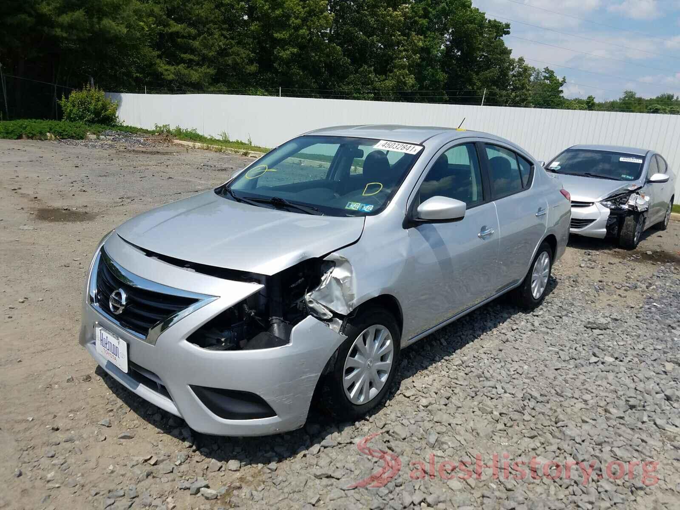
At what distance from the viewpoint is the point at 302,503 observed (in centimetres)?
277

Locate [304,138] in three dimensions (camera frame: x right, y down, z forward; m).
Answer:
(-0.31, -1.01, 4.75)

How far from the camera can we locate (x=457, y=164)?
14.2ft

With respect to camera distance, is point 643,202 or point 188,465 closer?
point 188,465

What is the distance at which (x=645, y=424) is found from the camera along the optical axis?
368 cm

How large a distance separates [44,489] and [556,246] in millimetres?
4947

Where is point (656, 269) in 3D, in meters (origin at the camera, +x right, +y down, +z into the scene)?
(4.42, 0.20, 7.63)

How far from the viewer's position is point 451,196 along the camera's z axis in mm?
4148

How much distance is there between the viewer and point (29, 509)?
2.60 metres

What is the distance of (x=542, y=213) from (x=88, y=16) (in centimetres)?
3181

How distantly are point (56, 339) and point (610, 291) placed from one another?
5872 millimetres

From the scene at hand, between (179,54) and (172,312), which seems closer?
(172,312)

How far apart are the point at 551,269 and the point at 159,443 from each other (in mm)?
4424

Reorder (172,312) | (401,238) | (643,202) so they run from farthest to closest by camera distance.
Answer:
(643,202) → (401,238) → (172,312)

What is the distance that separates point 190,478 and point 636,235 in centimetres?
788

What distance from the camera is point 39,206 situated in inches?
348

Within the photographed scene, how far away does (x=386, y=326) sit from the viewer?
11.3 feet

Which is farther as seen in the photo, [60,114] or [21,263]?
[60,114]

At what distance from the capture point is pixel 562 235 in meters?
5.78

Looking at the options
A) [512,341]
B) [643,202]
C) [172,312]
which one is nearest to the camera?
[172,312]

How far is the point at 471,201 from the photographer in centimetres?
438

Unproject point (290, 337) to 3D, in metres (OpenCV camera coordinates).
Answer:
(-0.26, 0.44, 2.89)

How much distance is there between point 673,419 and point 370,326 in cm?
228
